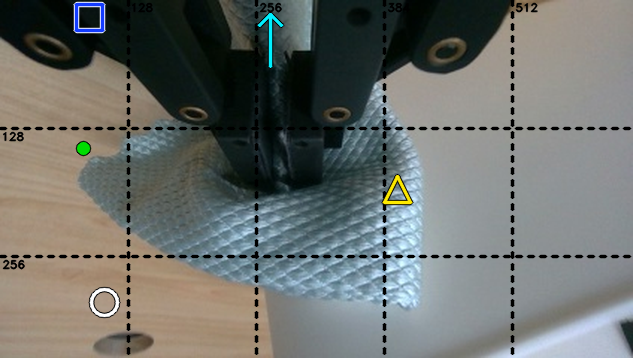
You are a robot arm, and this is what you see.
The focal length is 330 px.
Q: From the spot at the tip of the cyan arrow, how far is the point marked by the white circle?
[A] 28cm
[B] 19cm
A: [A] 28cm
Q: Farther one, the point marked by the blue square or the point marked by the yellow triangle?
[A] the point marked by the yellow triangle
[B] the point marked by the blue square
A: [A] the point marked by the yellow triangle
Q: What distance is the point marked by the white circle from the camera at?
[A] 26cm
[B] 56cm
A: [A] 26cm
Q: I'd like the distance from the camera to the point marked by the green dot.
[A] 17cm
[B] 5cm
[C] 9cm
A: [A] 17cm
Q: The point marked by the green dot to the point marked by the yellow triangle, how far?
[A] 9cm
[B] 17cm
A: [B] 17cm
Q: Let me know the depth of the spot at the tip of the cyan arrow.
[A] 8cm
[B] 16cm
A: [A] 8cm
